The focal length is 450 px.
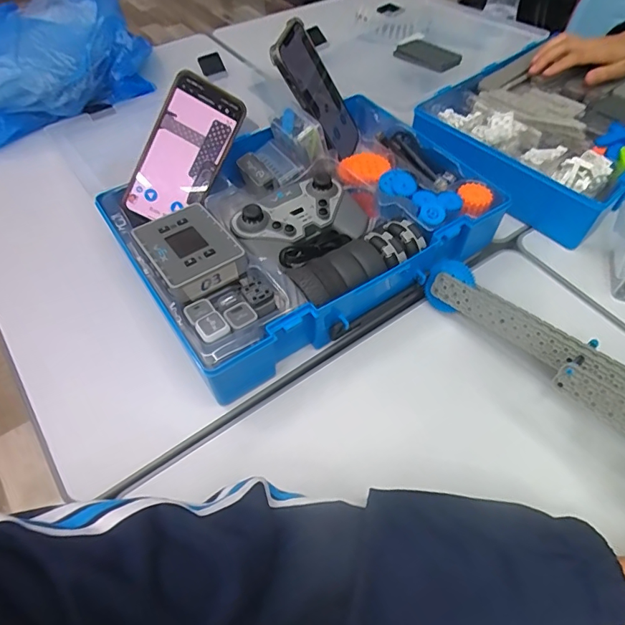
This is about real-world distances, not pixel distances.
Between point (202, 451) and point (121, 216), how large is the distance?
0.241 meters

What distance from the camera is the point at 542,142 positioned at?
22.29 inches

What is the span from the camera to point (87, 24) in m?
0.647

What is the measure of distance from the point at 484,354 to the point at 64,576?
367 millimetres

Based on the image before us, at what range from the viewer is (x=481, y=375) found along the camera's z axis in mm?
419

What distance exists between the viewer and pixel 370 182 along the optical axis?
1.628ft

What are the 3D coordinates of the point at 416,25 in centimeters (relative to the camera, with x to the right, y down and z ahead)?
(19.0, -52.3, 81.3)

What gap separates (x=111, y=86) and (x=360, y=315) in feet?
1.729

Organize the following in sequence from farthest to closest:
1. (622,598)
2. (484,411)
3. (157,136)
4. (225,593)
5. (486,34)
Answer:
(486,34)
(157,136)
(484,411)
(622,598)
(225,593)

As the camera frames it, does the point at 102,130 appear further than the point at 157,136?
Yes

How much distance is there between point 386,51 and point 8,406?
1124 millimetres

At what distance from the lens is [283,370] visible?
1.385 ft

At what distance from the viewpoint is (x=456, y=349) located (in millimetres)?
433

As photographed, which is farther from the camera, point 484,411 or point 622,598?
point 484,411

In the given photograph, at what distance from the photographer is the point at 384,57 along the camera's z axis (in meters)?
0.824

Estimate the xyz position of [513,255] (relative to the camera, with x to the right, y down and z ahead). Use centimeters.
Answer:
(22.9, -6.5, 50.8)

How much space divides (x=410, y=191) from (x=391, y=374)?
0.196 metres

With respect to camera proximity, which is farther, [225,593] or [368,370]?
[368,370]

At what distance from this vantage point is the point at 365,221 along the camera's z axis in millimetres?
496

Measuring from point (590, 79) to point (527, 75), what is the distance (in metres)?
0.080

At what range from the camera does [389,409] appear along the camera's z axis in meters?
0.409

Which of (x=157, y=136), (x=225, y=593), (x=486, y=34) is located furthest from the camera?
(x=486, y=34)

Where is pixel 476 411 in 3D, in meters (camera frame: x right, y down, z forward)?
(0.148, 0.090, 0.404)
